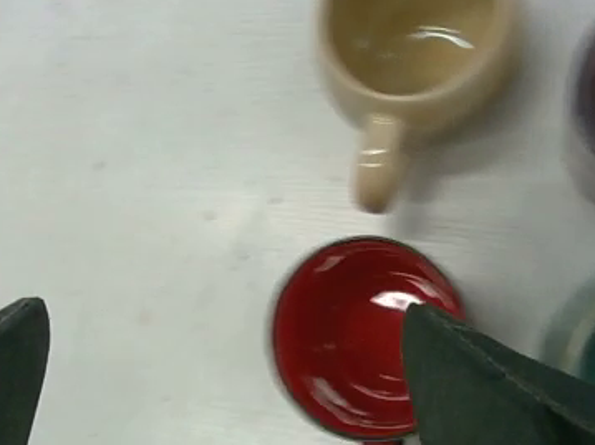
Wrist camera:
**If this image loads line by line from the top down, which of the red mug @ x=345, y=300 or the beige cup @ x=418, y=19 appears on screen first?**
the beige cup

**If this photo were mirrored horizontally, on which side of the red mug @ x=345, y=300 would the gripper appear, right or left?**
right

